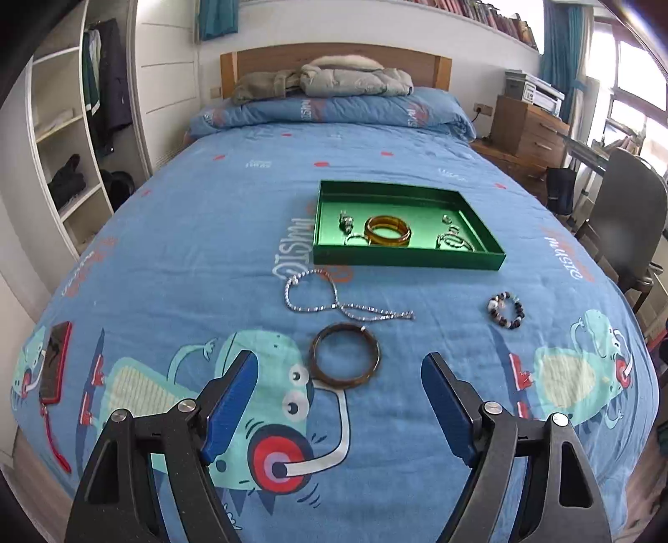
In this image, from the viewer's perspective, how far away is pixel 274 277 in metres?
0.340

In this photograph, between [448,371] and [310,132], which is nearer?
[448,371]

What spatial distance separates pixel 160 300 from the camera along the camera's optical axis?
0.308m

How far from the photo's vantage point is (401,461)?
19.4 centimetres

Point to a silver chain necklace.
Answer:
(334, 299)

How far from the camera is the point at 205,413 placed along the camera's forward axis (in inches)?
2.71

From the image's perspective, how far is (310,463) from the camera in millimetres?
194

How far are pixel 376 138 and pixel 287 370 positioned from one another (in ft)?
3.131

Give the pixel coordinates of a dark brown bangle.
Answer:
(345,361)

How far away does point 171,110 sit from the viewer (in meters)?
1.065

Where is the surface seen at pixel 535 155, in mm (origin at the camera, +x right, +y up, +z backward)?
(1421, 937, -1279)

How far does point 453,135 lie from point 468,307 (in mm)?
1314

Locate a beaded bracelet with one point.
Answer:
(506, 310)

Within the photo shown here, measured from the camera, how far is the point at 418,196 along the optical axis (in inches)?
20.06

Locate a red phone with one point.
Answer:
(56, 361)

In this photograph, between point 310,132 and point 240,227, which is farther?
point 310,132

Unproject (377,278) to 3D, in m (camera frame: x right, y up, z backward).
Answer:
(0.050, 0.008, -0.344)

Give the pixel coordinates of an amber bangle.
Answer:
(387,230)

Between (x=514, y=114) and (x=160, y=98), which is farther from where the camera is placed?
(x=514, y=114)

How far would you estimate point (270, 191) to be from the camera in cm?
52.0

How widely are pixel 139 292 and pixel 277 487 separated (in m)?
0.344

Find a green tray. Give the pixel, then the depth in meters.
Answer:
[407, 261], 0.355 meters

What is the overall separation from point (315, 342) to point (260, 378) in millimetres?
71
